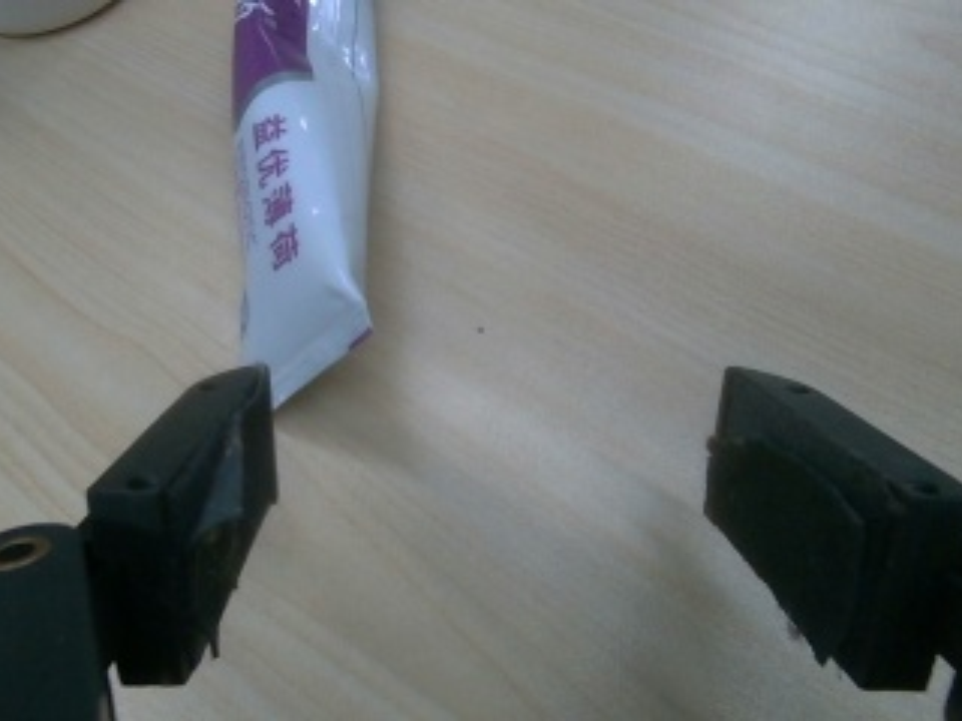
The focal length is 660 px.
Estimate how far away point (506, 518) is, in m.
0.127
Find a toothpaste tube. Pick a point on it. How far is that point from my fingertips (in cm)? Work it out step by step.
Where the fingertips would meet: pixel (483, 398), depth ~ 11.2 cm
Toothpaste tube: pixel (302, 37), depth ~ 15.9 cm
Forward = object depth - fingertip depth = 15.9 - 11.2 = 4.7 cm
Right of the fingertips ~ -4.1 cm
Down from the fingertips ~ -8.6 cm
Straight-line distance = sqrt(forward**2 + right**2 + down**2) = sqrt(4.7**2 + (-4.1)**2 + (-8.6)**2) = 10.6 cm
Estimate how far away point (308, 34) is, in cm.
16.1
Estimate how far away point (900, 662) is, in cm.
6.6
